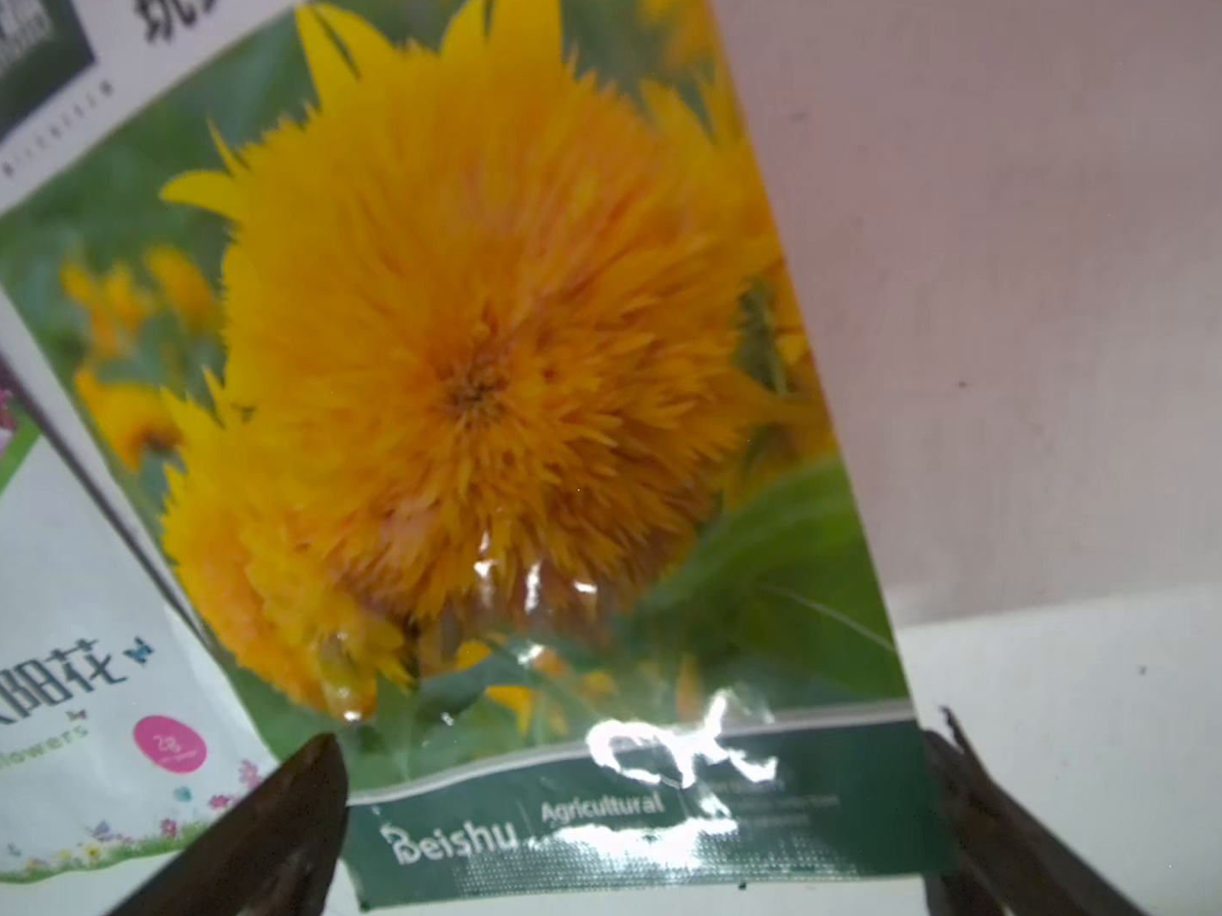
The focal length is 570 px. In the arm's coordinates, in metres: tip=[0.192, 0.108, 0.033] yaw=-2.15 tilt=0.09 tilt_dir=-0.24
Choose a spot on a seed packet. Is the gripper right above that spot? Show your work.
Seed packet: at (46, 746)
Going straight down, the gripper lands at: (639, 651)
Error right in the picture ≈ -0.137 m
Error up in the picture ≈ -0.028 m
Picture right, in the arm's axes = (cos(yaw), sin(yaw)) = (cos(-2.15), sin(-2.15)) = (-0.547, -0.837)
Picture up, in the arm's axes = (-sin(yaw), cos(yaw)) = (0.837, -0.547)
Move = error right · picture right + error up · picture up = -0.137 · (-0.547, -0.837) + (-0.028) · (0.837, -0.547) = (0.052, 0.130) m
Goal = tip + move = (0.192, 0.108) + (0.052, 0.130) = (0.244, 0.238) m
Length of the move = √(0.052² + 0.130²) = 0.140 m
Lined up (within 0.02 m)? 0.140 ≥ 0.02, so no
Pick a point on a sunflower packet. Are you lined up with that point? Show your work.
Sunflower packet: at (347, 195)
Going straight down, the gripper lands at: (639, 651)
Error right in the picture ≈ -0.044 m
Error up in the picture ≈ 0.081 m
Picture right, in the arm's axes = (cos(yaw), sin(yaw)) = (cos(-2.15), sin(-2.15)) = (-0.547, -0.837)
Picture up, in the arm's axes = (-sin(yaw), cos(yaw)) = (0.837, -0.547)
Move = error right · picture right + error up · picture up = -0.044 · (-0.547, -0.837) + 0.081 · (0.837, -0.547) = (0.092, -0.007) m
Goal = tip + move = (0.192, 0.108) + (0.092, -0.007) = (0.284, 0.101) m
Length of the move = √(0.092² + (-0.007)²) = 0.092 m
Lined up (within 0.02 m)? 0.092 ≥ 0.02, so no
